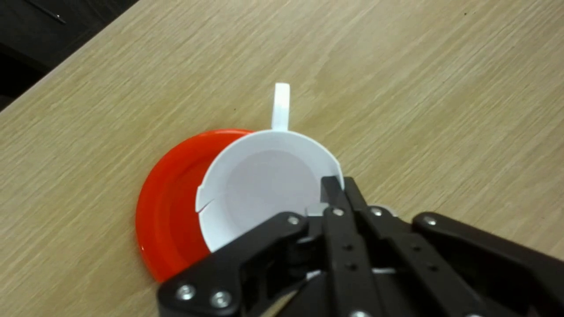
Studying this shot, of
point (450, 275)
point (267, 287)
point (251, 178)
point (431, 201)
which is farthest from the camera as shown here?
point (431, 201)

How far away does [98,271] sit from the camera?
0.238 metres

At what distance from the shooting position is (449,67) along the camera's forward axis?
0.279 metres

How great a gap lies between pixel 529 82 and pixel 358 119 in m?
0.167

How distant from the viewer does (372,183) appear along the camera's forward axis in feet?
0.889

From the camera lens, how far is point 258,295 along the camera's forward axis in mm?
103

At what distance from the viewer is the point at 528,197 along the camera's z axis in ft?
0.961

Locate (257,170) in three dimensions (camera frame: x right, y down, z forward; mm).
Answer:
(-14, 6, 182)

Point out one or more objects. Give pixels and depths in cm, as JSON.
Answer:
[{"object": "plate", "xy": [161, 211], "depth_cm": 23.8}, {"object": "mug", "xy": [269, 185], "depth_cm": 18.4}]

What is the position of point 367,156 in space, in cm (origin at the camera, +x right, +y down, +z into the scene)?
(7.1, -0.2, 27.0)

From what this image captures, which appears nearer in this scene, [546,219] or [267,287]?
[267,287]

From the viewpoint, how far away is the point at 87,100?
0.768ft

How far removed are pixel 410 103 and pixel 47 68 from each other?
82.9 cm

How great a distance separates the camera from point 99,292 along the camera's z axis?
238mm

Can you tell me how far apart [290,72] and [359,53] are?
0.200 feet

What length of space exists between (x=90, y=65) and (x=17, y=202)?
0.109 m

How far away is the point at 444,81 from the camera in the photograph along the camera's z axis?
0.279 metres

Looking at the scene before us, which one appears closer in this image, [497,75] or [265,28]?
[265,28]
